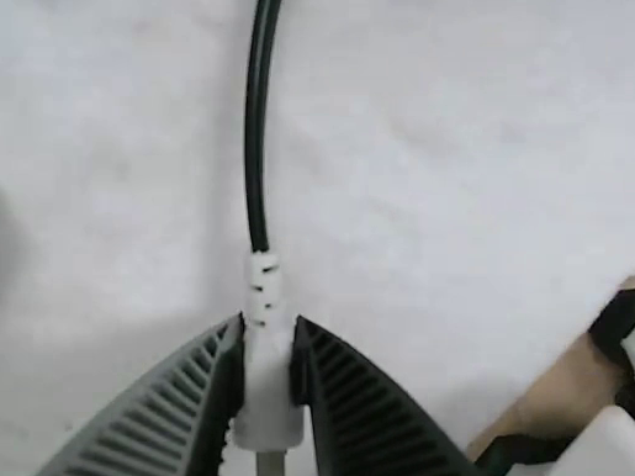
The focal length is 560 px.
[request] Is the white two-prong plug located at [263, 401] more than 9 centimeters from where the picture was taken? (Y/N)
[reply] Y
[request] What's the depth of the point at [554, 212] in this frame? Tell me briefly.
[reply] Roughly 14.5 centimeters from the viewpoint.
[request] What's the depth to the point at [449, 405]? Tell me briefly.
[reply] Around 16.5 centimeters.
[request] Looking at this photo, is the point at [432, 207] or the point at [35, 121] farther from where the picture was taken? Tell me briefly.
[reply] The point at [432, 207] is further.
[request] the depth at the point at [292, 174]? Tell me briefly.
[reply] It's about 13.1 centimeters away.
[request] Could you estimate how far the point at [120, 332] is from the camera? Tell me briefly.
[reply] Depth: 14.2 centimeters.
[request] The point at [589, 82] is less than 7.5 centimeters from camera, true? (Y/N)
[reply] N
